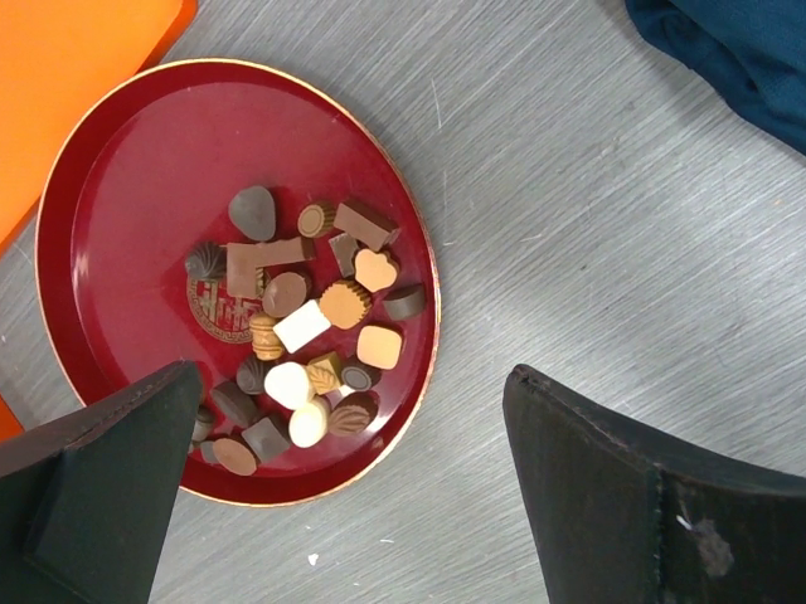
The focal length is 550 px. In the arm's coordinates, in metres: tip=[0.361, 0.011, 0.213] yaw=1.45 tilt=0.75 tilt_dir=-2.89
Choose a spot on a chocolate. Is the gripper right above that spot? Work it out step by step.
Chocolate: pixel (251, 210)
Where the gripper would land: (456, 279)
Offset right in the picture ~ -0.125 m
Offset up in the picture ~ 0.041 m
Picture right, in the arm's axes = (cos(yaw), sin(yaw)) = (cos(1.45), sin(1.45)) = (0.121, 0.993)
Picture up, in the arm's axes = (-sin(yaw), cos(yaw)) = (-0.993, 0.121)
Move = offset right * picture right + offset up * picture up = -0.125 * (0.121, 0.993) + 0.041 * (-0.993, 0.121) = (-0.056, -0.119) m
New position = tip + move = (0.361, 0.011) + (-0.056, -0.119) = (0.305, -0.108) m
Distance to move = sqrt((-0.056)**2 + (-0.119)**2) = 0.132 m
Lined up (within 0.02 m)? 0.132 >= 0.02, so no
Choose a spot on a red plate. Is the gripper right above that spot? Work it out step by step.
Red plate: pixel (213, 126)
Where the gripper would land: (456, 279)
Offset right in the picture ~ -0.161 m
Offset up in the picture ~ 0.096 m
Picture right, in the arm's axes = (cos(yaw), sin(yaw)) = (cos(1.45), sin(1.45)) = (0.121, 0.993)
Picture up, in the arm's axes = (-sin(yaw), cos(yaw)) = (-0.993, 0.121)
Move = offset right * picture right + offset up * picture up = -0.161 * (0.121, 0.993) + 0.096 * (-0.993, 0.121) = (-0.115, -0.148) m
New position = tip + move = (0.361, 0.011) + (-0.115, -0.148) = (0.246, -0.137) m
Distance to move = sqrt((-0.115)**2 + (-0.148)**2) = 0.187 m
Lined up (within 0.02 m)? 0.187 >= 0.02, so no
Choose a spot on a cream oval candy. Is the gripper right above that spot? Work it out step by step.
Cream oval candy: pixel (287, 384)
Where the gripper would land: (456, 279)
Offset right in the picture ~ -0.106 m
Offset up in the picture ~ -0.072 m
Picture right, in the arm's axes = (cos(yaw), sin(yaw)) = (cos(1.45), sin(1.45)) = (0.121, 0.993)
Picture up, in the arm's axes = (-sin(yaw), cos(yaw)) = (-0.993, 0.121)
Move = offset right * picture right + offset up * picture up = -0.106 * (0.121, 0.993) + (-0.072) * (-0.993, 0.121) = (0.059, -0.114) m
New position = tip + move = (0.361, 0.011) + (0.059, -0.114) = (0.420, -0.103) m
Distance to move = sqrt(0.059**2 + (-0.114)**2) = 0.128 m
Lined up (within 0.02 m)? 0.128 >= 0.02, so no
